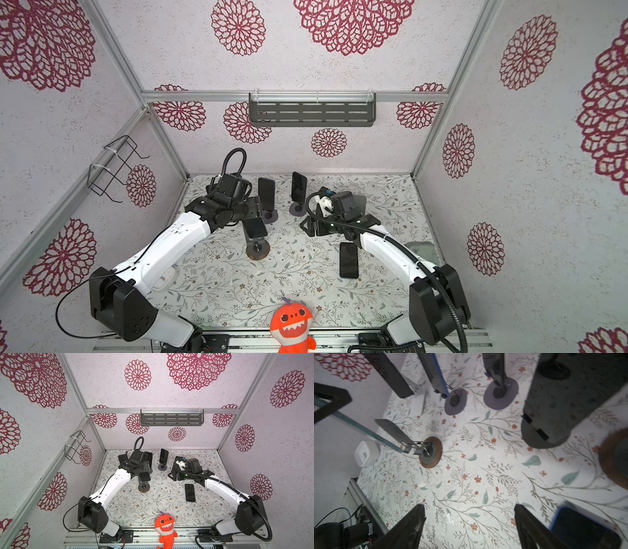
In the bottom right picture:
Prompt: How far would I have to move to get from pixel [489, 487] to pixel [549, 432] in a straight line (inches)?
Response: around 6.0 inches

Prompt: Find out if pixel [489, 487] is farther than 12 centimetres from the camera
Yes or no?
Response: yes

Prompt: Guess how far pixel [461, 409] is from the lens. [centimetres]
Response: around 32.6 centimetres

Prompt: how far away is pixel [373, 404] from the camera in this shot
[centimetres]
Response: around 55.2 centimetres

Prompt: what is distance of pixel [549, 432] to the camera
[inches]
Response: around 6.5 inches

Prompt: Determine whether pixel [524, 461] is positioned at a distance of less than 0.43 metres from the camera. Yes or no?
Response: yes

